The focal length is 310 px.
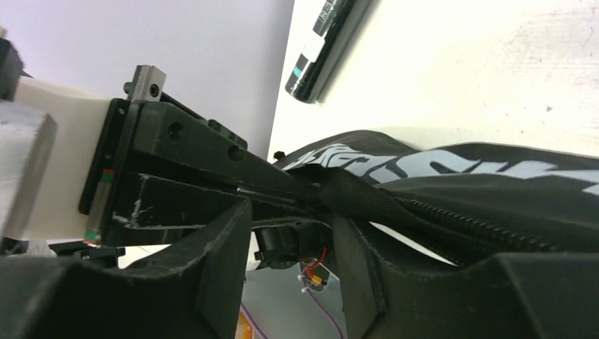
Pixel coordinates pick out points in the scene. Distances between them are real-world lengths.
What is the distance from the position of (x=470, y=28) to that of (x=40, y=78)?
2.140 ft

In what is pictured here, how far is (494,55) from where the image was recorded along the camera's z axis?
0.348m

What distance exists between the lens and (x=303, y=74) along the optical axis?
545 mm

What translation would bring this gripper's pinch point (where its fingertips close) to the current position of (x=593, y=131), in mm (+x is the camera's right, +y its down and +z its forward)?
(276, -52, 130)

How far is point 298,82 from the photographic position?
0.554m

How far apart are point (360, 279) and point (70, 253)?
17.66 inches

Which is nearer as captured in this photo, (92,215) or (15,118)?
(15,118)

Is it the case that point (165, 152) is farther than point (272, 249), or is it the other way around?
point (272, 249)

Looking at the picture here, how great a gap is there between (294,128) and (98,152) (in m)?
0.558

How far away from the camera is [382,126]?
476 millimetres

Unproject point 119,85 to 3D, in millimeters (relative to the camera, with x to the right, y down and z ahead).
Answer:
(-336, -157, 572)

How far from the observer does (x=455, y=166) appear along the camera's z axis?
0.582ft

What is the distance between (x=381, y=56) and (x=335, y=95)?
4.41 inches

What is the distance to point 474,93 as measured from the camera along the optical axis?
14.37 inches

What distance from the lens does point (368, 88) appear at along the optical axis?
50.1cm

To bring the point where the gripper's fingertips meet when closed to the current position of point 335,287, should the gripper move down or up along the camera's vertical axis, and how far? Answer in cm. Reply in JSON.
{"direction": "down", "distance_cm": 19.5}

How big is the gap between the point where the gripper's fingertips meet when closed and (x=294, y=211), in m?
0.018

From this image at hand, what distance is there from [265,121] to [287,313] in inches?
17.74

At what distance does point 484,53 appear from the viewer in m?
0.357

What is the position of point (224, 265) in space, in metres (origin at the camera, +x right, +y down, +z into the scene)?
(-0.020, 0.027, 0.086)

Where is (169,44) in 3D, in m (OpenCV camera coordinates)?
(-0.248, -0.242, 0.589)

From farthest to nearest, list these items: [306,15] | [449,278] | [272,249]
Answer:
[306,15] > [272,249] > [449,278]

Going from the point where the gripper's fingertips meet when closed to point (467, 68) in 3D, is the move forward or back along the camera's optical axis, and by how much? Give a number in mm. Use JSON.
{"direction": "forward", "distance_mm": 223}

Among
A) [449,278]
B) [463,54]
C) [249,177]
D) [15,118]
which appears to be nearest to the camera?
[449,278]

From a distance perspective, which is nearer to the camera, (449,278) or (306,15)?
(449,278)

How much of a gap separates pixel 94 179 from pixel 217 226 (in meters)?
0.056

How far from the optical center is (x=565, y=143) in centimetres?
29.5
